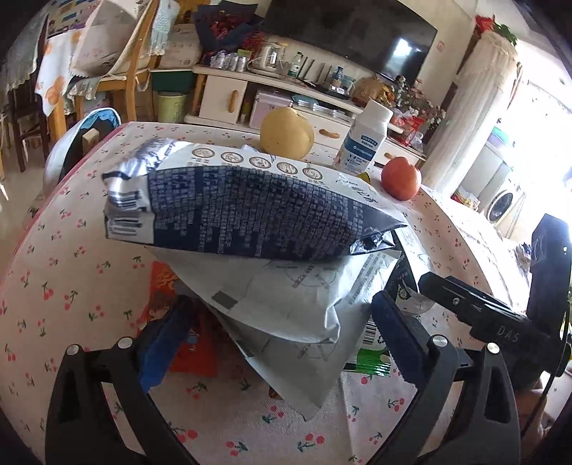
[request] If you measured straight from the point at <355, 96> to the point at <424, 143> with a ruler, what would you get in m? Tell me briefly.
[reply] Looks like 0.76 metres.
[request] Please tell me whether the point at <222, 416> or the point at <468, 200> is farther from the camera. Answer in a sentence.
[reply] The point at <468, 200> lies farther out.
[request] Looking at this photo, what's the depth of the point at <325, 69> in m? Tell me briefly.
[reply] Around 1.24 metres.
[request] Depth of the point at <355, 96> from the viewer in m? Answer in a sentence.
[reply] The camera is 1.34 metres from the point at <355, 96>.
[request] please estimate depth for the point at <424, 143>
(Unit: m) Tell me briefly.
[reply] Close to 1.51 metres.
